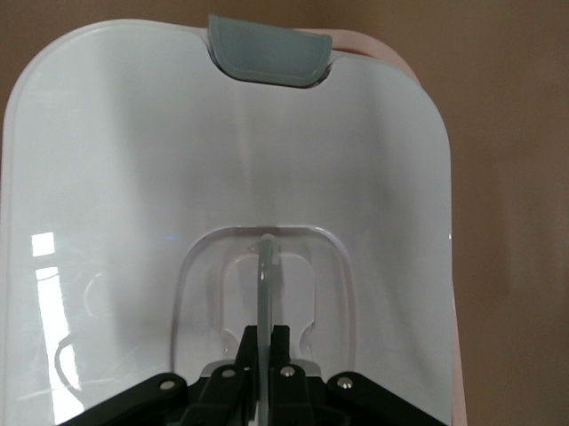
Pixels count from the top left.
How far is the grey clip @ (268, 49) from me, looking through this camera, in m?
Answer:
Depth: 0.193 m.
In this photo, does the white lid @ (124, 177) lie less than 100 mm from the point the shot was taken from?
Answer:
No.
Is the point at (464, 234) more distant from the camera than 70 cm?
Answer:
No.
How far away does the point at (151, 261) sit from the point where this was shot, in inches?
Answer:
It's roughly 7.8 in from the lens.
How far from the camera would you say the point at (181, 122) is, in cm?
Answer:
Its depth is about 19.5 cm.
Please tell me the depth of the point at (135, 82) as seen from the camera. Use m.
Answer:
Estimated at 0.181 m.
